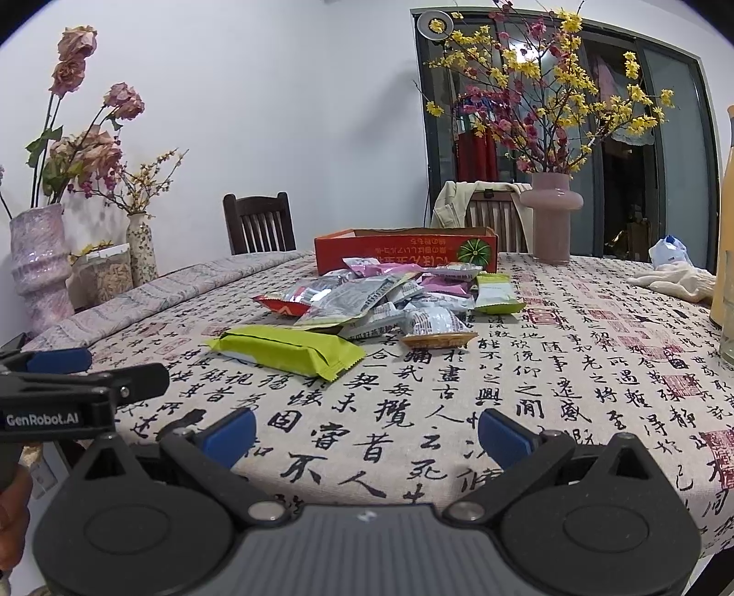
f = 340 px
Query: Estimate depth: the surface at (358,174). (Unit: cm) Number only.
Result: 197.1
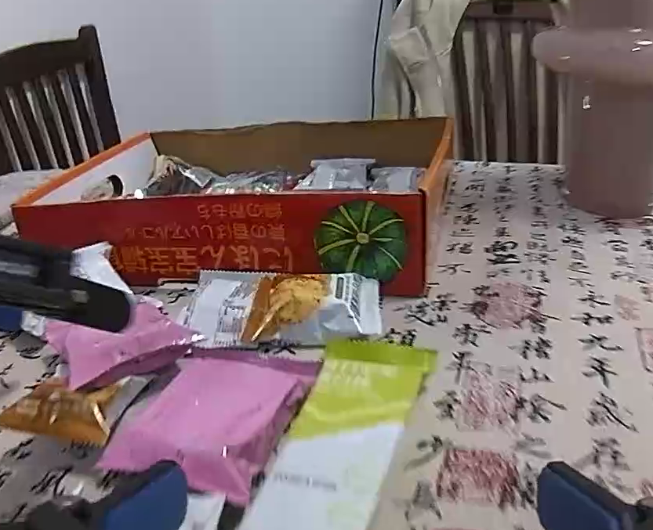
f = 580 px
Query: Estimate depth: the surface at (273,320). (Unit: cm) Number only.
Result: 31.3
